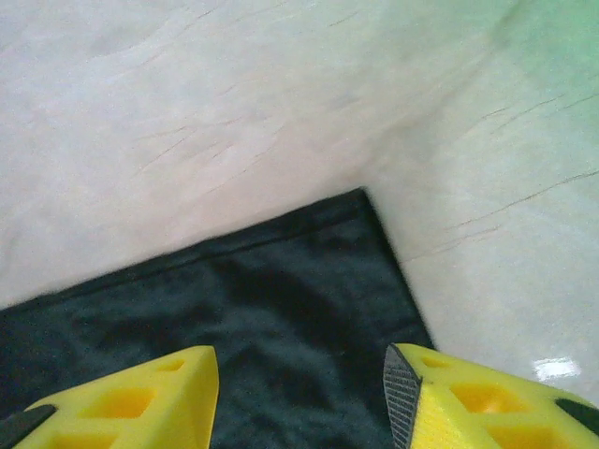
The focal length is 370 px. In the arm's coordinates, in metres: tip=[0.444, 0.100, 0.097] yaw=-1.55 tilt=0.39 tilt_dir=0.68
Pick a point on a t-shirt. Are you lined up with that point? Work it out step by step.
T-shirt: pixel (281, 281)
Where the gripper would land: (342, 276)
Offset right in the image ≈ -0.030 m
Offset up in the image ≈ -0.003 m
Image right, in the arm's axes = (cos(yaw), sin(yaw)) = (cos(-1.55), sin(-1.55)) = (0.021, -1.000)
Image up, in the arm's axes = (-sin(yaw), cos(yaw)) = (1.000, 0.021)
Move = offset right * image right + offset up * image up = -0.030 * (0.021, -1.000) + (-0.003) * (1.000, 0.021) = (-0.004, 0.030) m
New position = tip + move = (0.444, 0.100) + (-0.004, 0.030) = (0.440, 0.130) m
Length of the move = sqrt((-0.004)^2 + 0.030^2) = 0.030 m
Lined up (within 0.02 m)? 0.030 >= 0.02, so no
